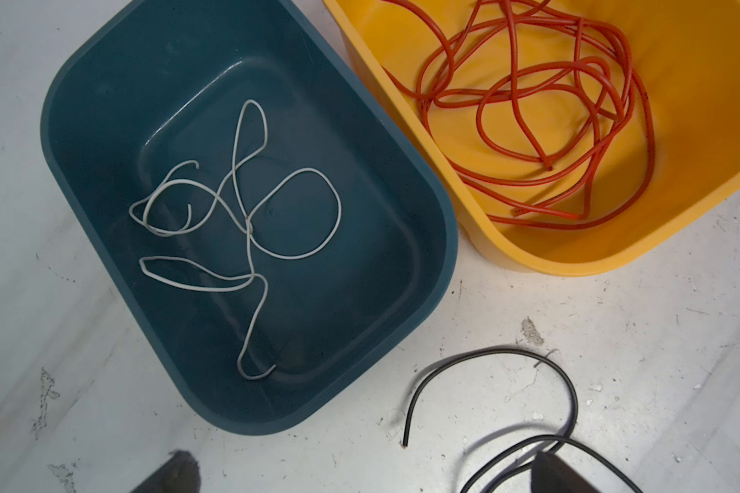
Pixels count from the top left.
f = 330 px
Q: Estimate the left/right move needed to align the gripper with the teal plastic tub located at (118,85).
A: left 0.162 m
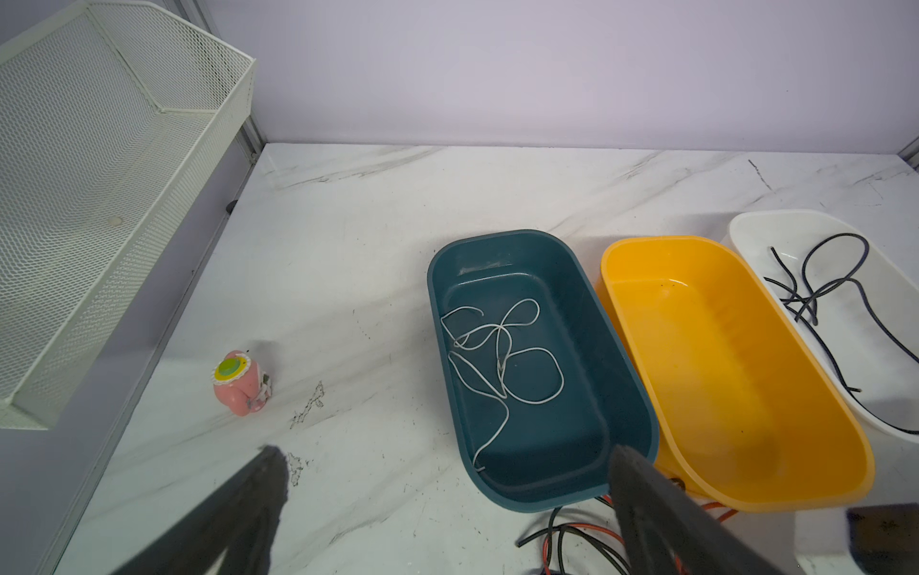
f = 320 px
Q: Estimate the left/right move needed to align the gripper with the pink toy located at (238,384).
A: left 0.186 m
